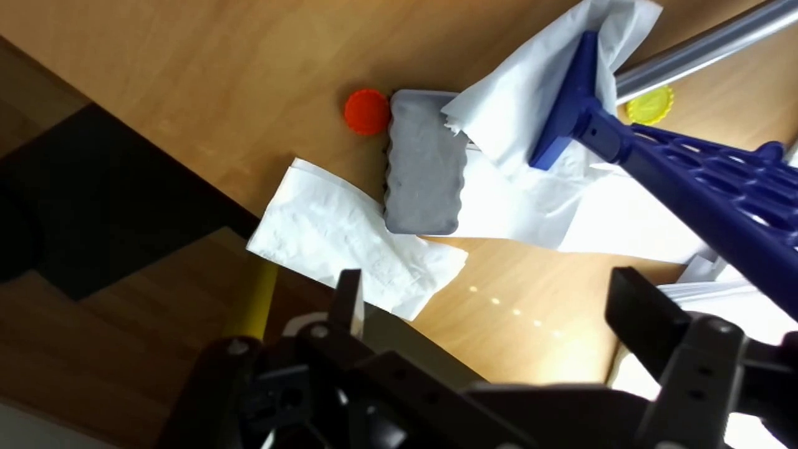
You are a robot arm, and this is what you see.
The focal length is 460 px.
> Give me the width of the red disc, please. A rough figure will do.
33 mm.
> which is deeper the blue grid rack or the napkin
The napkin.
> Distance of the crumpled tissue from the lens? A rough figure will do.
313 mm.
